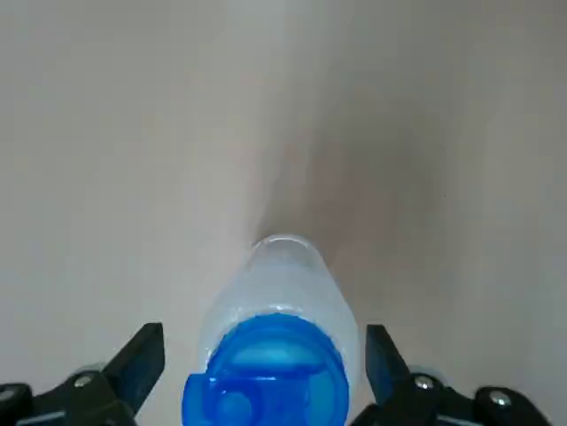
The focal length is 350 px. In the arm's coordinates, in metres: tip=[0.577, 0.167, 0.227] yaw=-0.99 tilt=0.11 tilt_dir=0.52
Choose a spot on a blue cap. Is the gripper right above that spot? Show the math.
Blue cap: at (267, 374)
Spot straight below the gripper: (266, 329)
Offset right in the picture ≈ 0.002 m
Offset up in the picture ≈ -0.010 m
Picture right, in the arm's axes = (cos(yaw), sin(yaw)) = (cos(-0.99), sin(-0.99)) = (0.549, -0.836)
Picture up, in the arm's axes = (-sin(yaw), cos(yaw)) = (0.836, 0.549)
Move = offset right × picture right + offset up × picture up = 0.002 × (0.549, -0.836) + (-0.010) × (0.836, 0.549) = (-0.007, -0.007) m
Target = tip + move = (0.577, 0.167) + (-0.007, -0.007) = (0.570, 0.160) m
Distance to move = √((-0.007)² + (-0.007)²) = 0.010 m
Lined up (within 0.02 m)? 0.010 < 0.02, so yes
